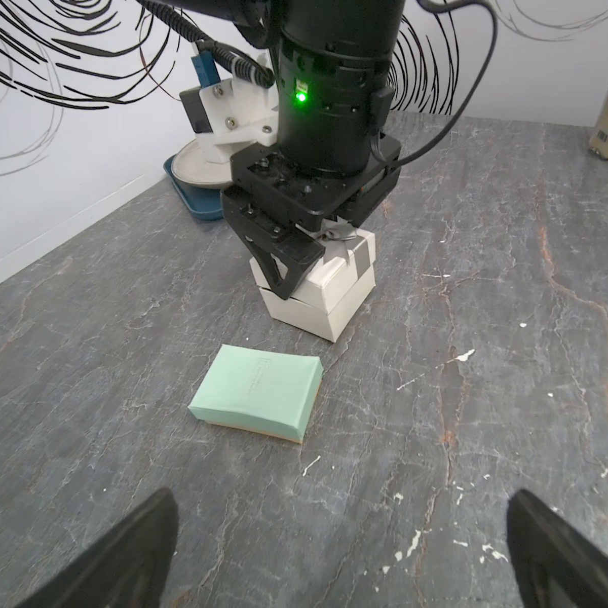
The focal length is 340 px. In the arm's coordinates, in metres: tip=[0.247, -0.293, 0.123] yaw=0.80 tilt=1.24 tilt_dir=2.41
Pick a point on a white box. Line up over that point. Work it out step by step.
White box: pixel (312, 320)
Where the gripper would land: (375, 575)
Gap right in the picture ≈ -0.039 m
Gap up in the picture ≈ 0.156 m
Picture right, in the arm's axes = (cos(yaw), sin(yaw)) = (cos(0.80), sin(0.80)) = (0.697, 0.717)
Picture up, in the arm's axes = (-sin(yaw), cos(yaw)) = (-0.717, 0.697)
Move = gap right · picture right + gap up · picture up = -0.039 · (0.697, 0.717) + 0.156 · (-0.717, 0.697) = (-0.139, 0.081) m
New position = tip + move = (0.247, -0.293) + (-0.139, 0.081) = (0.108, -0.212) m
Distance to move = √((-0.139)² + 0.081²) = 0.161 m
Lined up before moving (within 0.02 m)? 0.161 ≥ 0.02, so no
